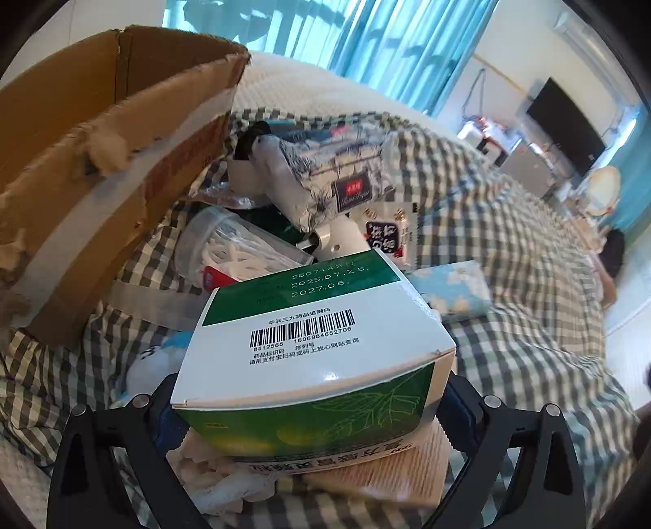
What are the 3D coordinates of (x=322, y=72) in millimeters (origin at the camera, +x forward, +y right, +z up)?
(401, 14, 442)

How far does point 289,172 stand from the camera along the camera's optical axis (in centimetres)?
16.0

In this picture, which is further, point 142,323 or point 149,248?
point 149,248

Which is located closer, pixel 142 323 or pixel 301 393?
pixel 301 393

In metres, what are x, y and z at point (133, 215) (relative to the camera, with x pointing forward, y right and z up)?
(0.146, -0.135, 0.047)

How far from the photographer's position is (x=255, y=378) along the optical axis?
71mm

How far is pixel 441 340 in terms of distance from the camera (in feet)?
0.221

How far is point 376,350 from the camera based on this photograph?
71 mm

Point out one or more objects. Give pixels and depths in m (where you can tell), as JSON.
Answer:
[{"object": "floral tissue pack", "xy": [338, 179], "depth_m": 0.173}, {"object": "pale orange box", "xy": [391, 468]}, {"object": "torn cardboard carton", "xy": [110, 151]}, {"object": "checked blanket", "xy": [529, 309], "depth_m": 0.221}, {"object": "white bottle", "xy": [340, 244], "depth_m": 0.187}, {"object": "sky-patterned packet", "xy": [452, 289], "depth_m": 0.197}]

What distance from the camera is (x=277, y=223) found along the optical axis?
19.0 cm

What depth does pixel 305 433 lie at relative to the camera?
0.246 ft

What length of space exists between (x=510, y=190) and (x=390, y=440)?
37.9 cm

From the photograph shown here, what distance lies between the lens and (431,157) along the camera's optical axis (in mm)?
252

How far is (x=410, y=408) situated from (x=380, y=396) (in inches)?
0.74

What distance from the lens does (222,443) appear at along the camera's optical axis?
0.261ft

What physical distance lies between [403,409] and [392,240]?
168mm

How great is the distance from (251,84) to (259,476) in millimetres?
490

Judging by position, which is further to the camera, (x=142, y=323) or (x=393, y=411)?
(x=142, y=323)
